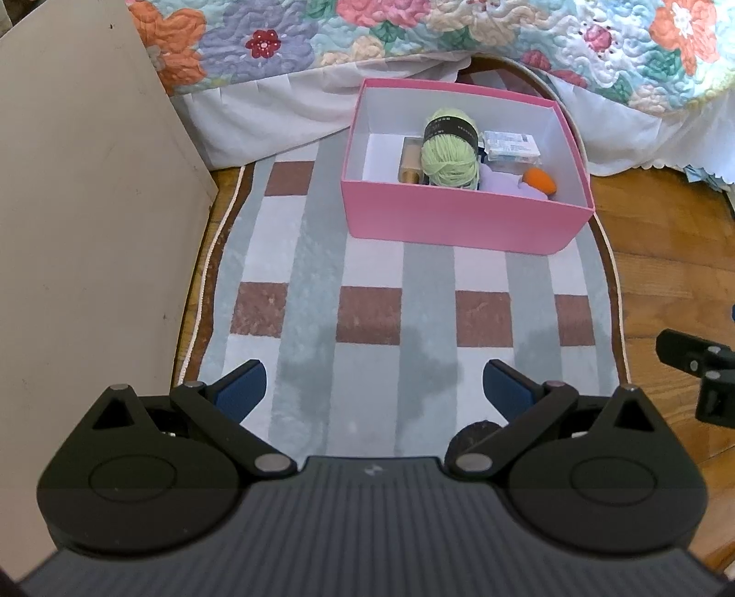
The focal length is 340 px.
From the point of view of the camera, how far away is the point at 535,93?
1.369 ft

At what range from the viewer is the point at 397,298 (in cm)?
39.3

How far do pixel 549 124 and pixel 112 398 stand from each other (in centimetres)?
55.4

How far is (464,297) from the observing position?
39.1cm

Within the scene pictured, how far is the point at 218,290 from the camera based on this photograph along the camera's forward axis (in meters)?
0.404

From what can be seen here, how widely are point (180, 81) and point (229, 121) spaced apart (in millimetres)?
102

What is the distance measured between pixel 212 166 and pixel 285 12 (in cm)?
26.2

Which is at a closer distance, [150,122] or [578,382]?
[150,122]

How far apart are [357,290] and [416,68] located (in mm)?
358

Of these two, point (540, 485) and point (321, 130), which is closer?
point (540, 485)

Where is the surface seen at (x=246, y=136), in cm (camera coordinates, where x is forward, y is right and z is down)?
(45.5, -18.4, -21.8)

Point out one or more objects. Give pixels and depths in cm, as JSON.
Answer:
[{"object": "checked rug", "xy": [367, 317], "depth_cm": 38.5}, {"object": "green yarn ball", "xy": [448, 159], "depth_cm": 38.6}]

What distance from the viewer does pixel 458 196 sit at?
32.9 cm

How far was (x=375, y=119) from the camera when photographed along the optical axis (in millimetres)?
480

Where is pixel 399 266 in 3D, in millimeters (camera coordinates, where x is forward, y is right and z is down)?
(410, 35, -19)

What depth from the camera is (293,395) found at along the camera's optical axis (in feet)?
1.145

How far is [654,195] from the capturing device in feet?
1.528

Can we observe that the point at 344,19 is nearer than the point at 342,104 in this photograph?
Yes
